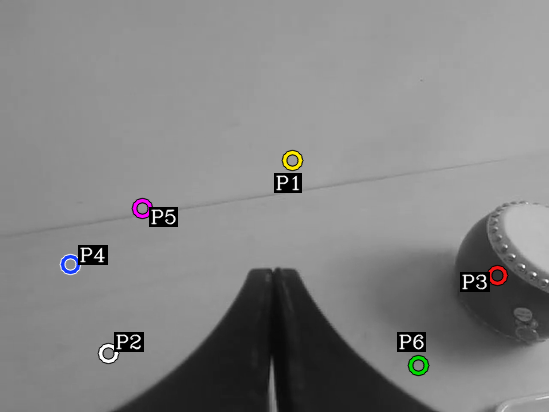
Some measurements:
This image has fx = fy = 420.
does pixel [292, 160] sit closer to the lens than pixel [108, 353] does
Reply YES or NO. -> NO
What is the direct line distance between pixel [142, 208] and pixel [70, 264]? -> 0.102 meters
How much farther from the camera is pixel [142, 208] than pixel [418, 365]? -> 0.090 meters
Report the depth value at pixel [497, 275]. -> 0.435 meters
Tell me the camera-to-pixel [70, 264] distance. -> 0.472 meters
